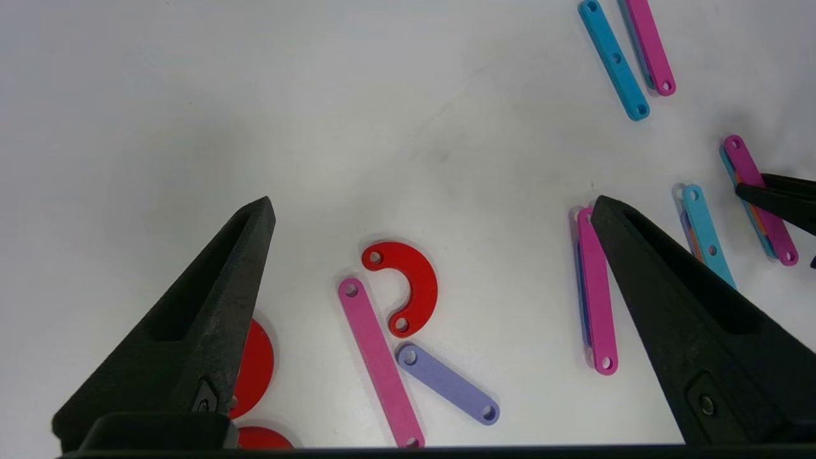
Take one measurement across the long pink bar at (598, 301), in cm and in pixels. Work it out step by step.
Actual size ≈ 13.1 cm
Endpoints: (587, 208), (607, 375)
Size in pixels = √((607 − 587)² + (375 − 208)²) = 168 px
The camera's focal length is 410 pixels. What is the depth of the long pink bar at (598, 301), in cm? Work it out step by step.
Depth = focal length × actual size / size in pixels = 410 × 13.1 / 168 = 32.0 cm
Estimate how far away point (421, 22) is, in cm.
33.2
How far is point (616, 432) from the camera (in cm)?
32.0
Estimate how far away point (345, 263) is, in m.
0.291
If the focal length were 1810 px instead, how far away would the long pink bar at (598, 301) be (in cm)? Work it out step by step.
Depth = focal length × actual size / size in pixels = 1810 × 13.1 / 168 = 141.1 cm
